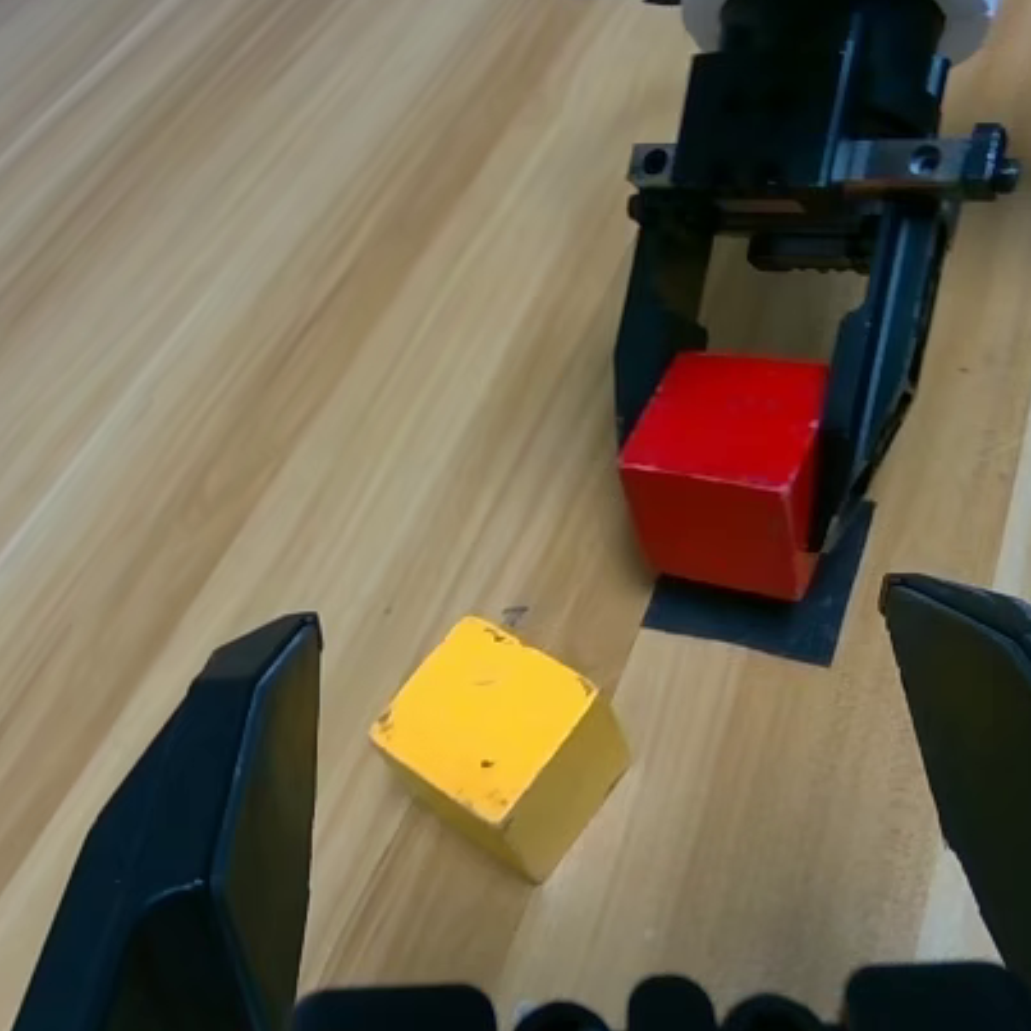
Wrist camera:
[request] The red block near (717, 461): how wide?
[reply] 43 mm
[request] What depth does the camera see the red block near (717, 461) at?
[reply] 226 mm
